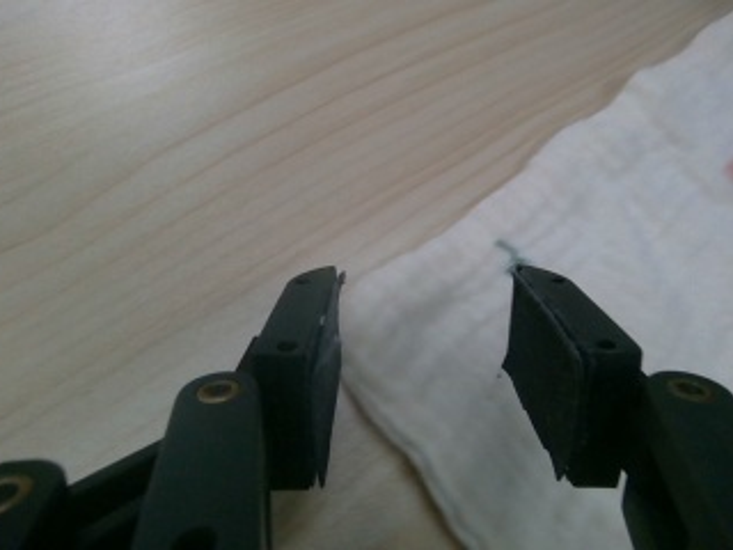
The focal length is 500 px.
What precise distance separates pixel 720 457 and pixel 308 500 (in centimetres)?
7.5

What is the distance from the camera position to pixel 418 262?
0.133 meters

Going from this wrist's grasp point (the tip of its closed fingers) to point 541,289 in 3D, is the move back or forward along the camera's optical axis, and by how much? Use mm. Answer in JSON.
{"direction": "back", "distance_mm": 25}

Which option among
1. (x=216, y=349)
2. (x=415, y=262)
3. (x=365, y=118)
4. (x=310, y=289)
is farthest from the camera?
(x=365, y=118)

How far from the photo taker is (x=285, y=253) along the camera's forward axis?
127mm

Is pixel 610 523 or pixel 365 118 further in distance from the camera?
pixel 365 118

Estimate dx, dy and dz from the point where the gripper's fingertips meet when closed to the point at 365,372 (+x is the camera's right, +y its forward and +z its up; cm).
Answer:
(-1.3, 0.4, -1.6)

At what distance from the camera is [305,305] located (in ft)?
0.278

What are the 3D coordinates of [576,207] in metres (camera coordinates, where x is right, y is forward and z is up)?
(0.066, 0.153, 0.021)

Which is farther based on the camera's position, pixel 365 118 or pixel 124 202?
pixel 365 118

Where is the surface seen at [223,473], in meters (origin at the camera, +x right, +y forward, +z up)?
(-0.016, 0.055, -0.022)

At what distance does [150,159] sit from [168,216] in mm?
19

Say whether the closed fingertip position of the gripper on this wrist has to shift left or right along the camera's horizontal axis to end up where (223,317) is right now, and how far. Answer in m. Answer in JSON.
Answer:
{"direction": "left", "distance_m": 0.046}

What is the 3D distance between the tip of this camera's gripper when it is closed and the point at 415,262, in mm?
23

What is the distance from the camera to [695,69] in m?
0.202

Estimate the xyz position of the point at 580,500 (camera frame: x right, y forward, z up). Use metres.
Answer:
(0.041, 0.094, -0.044)

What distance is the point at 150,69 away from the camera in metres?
0.147

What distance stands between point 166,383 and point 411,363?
5.5 centimetres

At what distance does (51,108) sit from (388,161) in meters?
0.093

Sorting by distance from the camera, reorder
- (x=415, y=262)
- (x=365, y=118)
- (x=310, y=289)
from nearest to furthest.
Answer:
(x=310, y=289), (x=415, y=262), (x=365, y=118)

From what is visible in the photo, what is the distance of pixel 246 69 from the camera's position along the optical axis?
6.08 inches

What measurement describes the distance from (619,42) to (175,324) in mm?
202

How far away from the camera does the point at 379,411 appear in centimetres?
11.3

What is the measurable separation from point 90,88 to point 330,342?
11.0 cm

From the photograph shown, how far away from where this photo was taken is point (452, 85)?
169 mm

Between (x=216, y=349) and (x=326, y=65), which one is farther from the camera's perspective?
(x=326, y=65)

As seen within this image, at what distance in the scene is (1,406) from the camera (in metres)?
0.100
